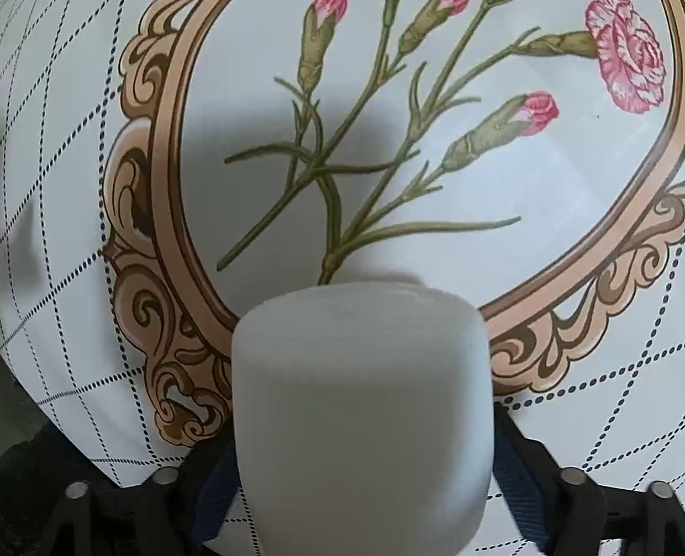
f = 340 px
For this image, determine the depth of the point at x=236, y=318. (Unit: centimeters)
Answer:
It's about 13.2cm away.
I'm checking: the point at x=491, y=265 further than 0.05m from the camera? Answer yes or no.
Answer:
yes
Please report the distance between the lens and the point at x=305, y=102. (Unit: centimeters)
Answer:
That's 10.3cm.
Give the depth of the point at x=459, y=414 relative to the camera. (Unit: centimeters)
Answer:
Depth: 7.5cm.
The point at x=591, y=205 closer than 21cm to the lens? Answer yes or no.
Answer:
yes
